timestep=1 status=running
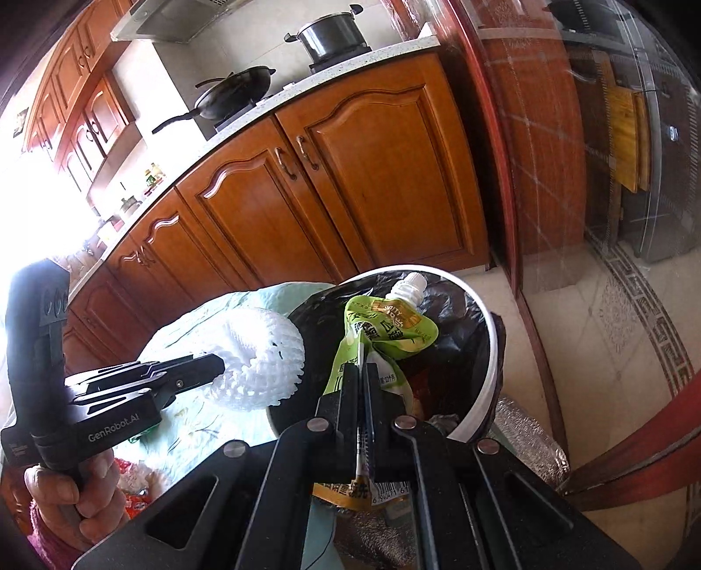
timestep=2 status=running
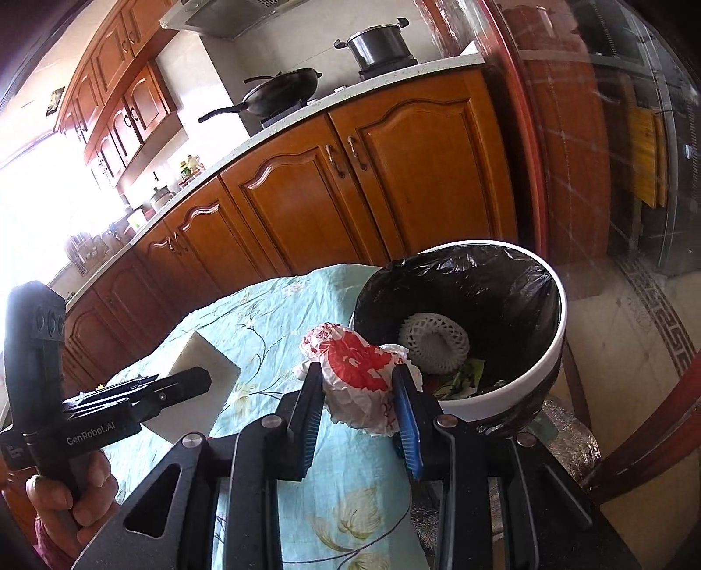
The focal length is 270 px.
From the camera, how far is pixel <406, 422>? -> 84 mm
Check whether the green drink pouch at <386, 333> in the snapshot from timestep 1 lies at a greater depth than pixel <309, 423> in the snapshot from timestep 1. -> Yes
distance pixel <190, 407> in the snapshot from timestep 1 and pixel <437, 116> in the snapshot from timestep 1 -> 784 mm
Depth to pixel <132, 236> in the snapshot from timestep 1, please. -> 903 mm
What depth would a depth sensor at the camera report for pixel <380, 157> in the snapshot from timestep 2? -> 696 mm
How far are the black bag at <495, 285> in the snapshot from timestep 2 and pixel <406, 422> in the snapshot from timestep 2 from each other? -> 228 mm
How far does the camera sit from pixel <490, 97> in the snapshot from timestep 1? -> 381 mm
